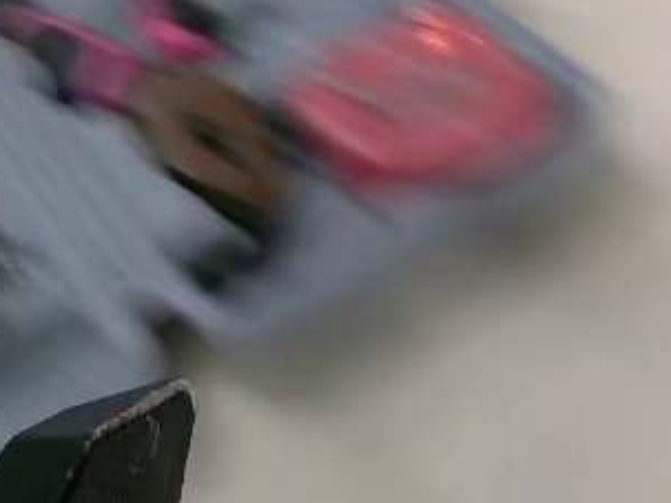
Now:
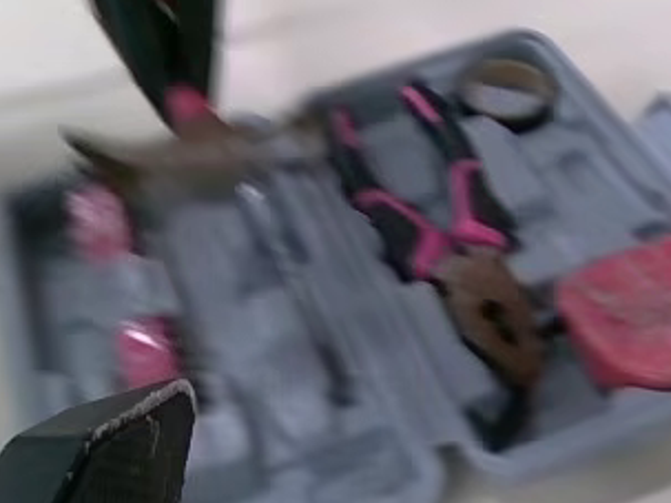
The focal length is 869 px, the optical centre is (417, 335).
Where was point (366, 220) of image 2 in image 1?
[21, 50]
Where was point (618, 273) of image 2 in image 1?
[370, 61]
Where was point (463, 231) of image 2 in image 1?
[155, 44]
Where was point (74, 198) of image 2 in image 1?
out of view
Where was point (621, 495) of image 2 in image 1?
[419, 340]
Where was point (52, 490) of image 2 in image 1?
on the gripper
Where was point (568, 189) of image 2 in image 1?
out of view
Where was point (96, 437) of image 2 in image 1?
on the gripper
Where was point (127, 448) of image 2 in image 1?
on the gripper
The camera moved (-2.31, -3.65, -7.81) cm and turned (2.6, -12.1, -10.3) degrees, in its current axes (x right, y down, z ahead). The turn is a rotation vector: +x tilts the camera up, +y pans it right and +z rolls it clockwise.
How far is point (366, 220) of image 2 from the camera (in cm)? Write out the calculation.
Same point in image 1: (21, 50)
Lens distortion: small
With the camera's turn undone = (21, 50) rotated by (-2.6, 12.1, 10.3) degrees = (277, 64)
Shift in y = 64 - 220 = -156 px
Pixels from centre = 64 - 335 = -271 px
Depth = (focal length × move down - pixels from centre × move ahead) / shift = (869 × (-3.65) - (-271) × (-7.81)) / (-156) = (-3171.85 - 2116.51) / (-156) = -5288.36 / (-156) = 33.9 cm
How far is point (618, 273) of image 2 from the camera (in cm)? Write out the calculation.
Same point in image 1: (370, 61)
Lens distortion: small
With the camera's turn undone = (370, 61) rotated by (-2.6, 12.1, 10.3) degrees = (600, 112)
Shift in y = 112 - 273 = -161 px
Pixels from centre = 112 - 335 = -223 px
Depth = (focal length × move down - pixels from centre × move ahead) / shift = (869 × (-3.65) - (-223) × (-7.81)) / (-161) = (-3171.85 - 1741.63) / (-161) = -4913.48 / (-161) = 30.5 cm
